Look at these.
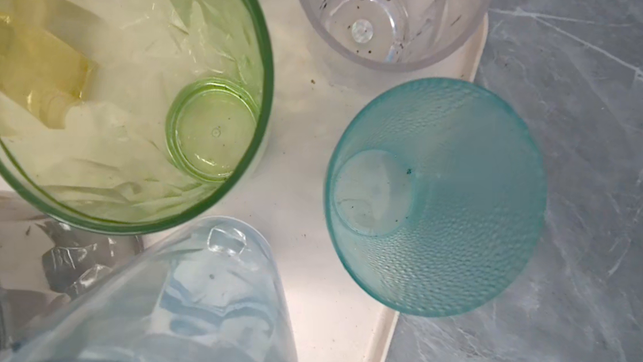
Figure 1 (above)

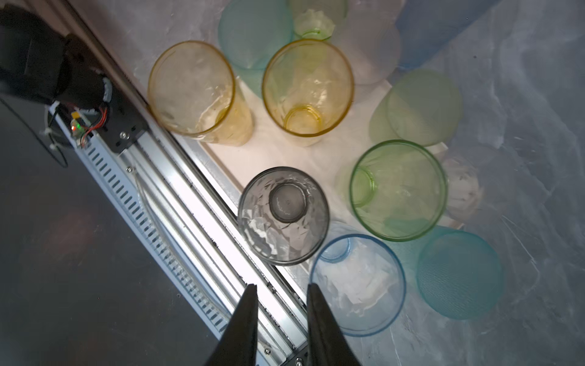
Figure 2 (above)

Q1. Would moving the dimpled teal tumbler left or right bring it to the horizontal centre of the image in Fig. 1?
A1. left

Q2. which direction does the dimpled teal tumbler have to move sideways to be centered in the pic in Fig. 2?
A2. left

